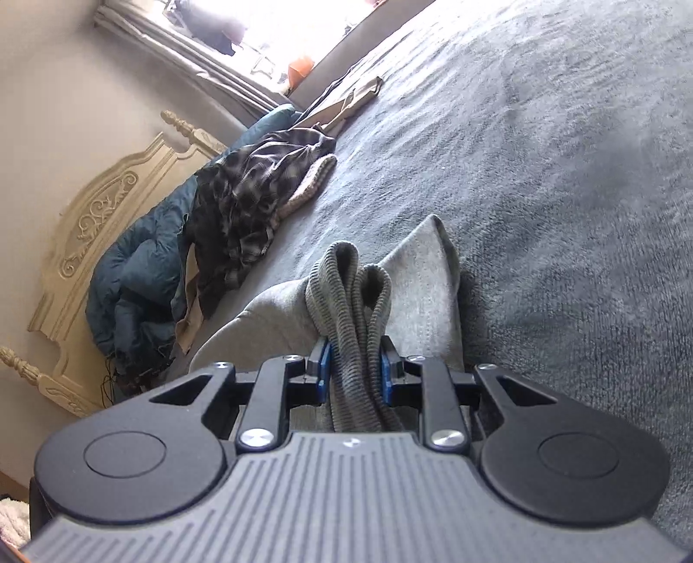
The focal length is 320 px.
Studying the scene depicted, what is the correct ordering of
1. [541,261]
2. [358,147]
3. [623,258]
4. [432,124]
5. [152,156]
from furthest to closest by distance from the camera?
[152,156] → [358,147] → [432,124] → [541,261] → [623,258]

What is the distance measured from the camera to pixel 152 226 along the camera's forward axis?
1.318 meters

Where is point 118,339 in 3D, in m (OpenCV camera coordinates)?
(-0.893, 0.274, 0.988)

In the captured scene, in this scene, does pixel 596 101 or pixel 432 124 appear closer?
pixel 596 101

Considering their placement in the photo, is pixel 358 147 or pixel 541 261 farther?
pixel 358 147

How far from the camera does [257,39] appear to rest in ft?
7.043

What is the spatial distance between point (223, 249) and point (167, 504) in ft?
2.350

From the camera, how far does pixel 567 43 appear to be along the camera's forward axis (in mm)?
213

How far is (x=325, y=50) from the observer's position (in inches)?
81.07

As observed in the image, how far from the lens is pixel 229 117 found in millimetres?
2175

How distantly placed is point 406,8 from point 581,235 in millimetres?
2136

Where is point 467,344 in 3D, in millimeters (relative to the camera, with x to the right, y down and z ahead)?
(63, 41, 163)

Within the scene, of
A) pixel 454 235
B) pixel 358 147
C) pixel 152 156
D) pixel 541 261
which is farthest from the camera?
pixel 152 156

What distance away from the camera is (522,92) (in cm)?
23.7

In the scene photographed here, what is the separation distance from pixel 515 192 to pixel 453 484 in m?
0.192

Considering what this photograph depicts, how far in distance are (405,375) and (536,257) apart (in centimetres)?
10.7

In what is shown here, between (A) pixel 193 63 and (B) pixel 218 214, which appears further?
(A) pixel 193 63

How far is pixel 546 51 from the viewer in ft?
0.769

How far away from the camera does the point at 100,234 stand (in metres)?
1.353

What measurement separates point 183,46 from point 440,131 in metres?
2.460

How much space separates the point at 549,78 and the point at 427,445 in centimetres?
30.8

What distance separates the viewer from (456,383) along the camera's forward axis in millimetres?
87

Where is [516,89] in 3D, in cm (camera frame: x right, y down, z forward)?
(15.9, -17.1, 24.7)
